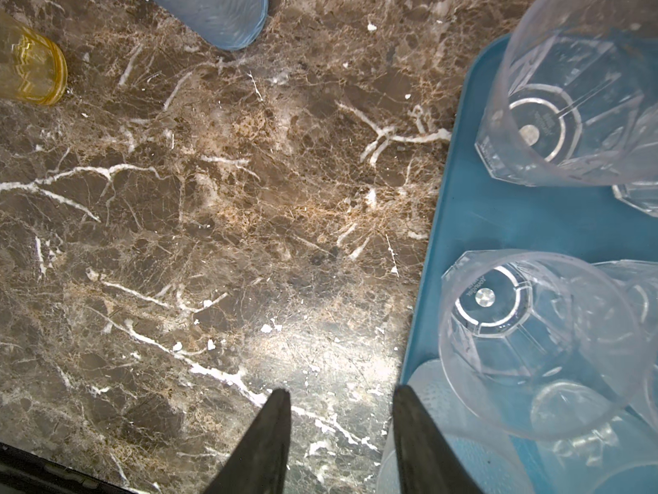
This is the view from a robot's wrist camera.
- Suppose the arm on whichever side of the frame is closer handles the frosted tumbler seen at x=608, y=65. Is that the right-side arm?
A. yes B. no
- A
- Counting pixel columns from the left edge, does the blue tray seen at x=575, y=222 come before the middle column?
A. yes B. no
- B
